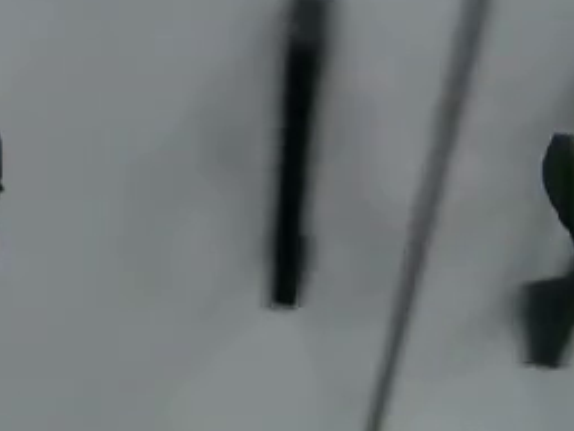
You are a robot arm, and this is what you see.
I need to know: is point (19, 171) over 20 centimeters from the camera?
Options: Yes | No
Yes
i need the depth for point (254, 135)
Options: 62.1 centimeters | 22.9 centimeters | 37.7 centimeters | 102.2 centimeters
22.9 centimeters
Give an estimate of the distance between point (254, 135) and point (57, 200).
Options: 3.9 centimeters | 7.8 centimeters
7.8 centimeters
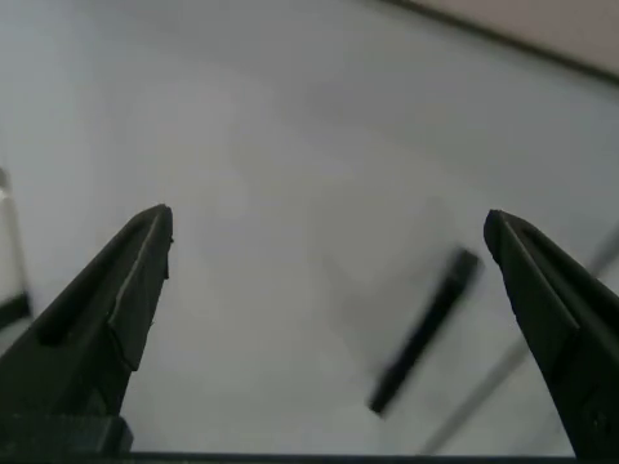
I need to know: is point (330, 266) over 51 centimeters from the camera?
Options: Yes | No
No
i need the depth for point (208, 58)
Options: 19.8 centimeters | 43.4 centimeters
19.8 centimeters
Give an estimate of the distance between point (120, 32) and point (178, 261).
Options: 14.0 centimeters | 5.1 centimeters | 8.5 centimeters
14.0 centimeters
